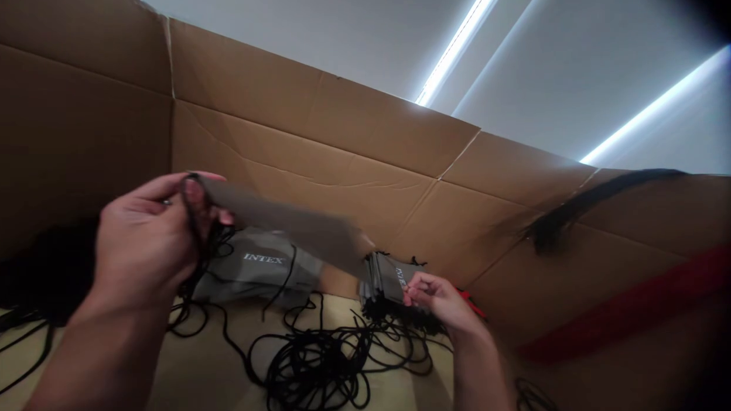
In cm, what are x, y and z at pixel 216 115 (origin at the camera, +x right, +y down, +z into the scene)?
(-36.4, -29.4, 41.5)

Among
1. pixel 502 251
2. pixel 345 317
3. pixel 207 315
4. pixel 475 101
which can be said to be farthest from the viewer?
pixel 502 251

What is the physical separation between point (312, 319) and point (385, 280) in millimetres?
215

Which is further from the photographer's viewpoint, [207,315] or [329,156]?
[329,156]

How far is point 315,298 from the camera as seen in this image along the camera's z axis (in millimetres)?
451

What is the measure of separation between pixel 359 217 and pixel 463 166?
1.132 feet

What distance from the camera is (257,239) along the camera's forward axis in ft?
1.52

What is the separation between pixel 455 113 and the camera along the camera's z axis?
56.4 cm

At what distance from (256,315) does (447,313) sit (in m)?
0.35

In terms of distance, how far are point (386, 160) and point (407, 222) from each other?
272 mm

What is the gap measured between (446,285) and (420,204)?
308mm

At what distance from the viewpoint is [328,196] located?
21.51 inches

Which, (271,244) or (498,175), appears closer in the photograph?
(271,244)

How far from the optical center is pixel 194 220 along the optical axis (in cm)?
14.4

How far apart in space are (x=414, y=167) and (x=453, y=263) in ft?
1.59

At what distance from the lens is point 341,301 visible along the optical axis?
1.572ft

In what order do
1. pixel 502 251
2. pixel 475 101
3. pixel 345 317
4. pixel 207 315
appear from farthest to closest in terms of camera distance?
pixel 502 251, pixel 475 101, pixel 345 317, pixel 207 315

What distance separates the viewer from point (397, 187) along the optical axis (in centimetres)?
55.3

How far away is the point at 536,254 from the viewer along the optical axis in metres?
0.53

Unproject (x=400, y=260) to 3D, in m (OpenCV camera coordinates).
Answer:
(0.118, 0.257, 0.669)

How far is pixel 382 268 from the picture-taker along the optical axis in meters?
0.56

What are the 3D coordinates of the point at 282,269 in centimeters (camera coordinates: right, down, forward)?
(-20.0, 20.4, 42.6)
